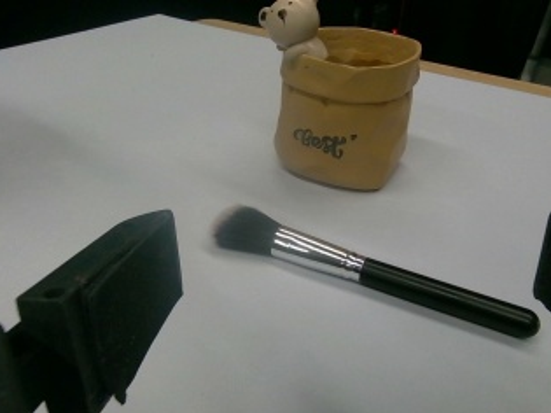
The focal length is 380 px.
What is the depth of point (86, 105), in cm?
33.0
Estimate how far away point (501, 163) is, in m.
0.26
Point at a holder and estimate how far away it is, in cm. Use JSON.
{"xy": [347, 105], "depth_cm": 19.7}
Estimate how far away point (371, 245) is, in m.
0.20
